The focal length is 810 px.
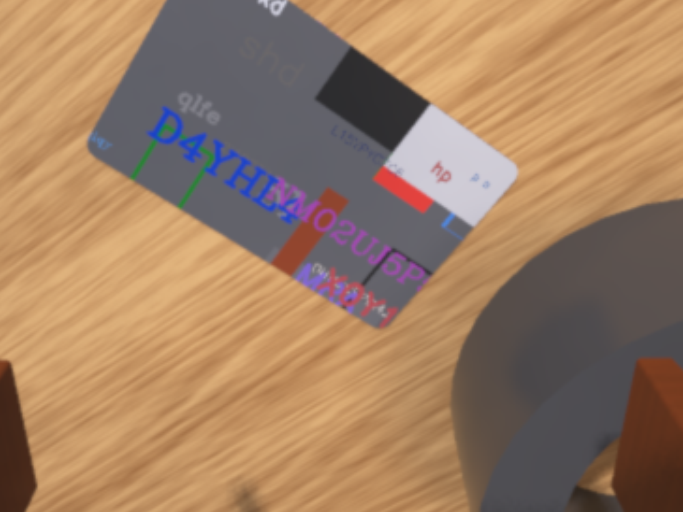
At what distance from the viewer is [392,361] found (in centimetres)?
21.4

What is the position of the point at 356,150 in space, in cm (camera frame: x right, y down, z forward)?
(0.3, -2.4, 18.7)

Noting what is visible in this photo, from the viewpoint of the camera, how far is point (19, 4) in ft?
0.567

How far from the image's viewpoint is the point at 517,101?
0.183 m

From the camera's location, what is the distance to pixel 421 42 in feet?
0.582

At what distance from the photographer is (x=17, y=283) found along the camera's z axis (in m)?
0.203

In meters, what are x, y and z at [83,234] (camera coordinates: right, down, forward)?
(-0.063, -0.005, 0.197)

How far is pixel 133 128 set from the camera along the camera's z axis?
0.604ft

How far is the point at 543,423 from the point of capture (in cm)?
16.4

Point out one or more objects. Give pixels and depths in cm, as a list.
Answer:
- card (294, 142): 18.6 cm

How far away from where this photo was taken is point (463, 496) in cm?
23.6
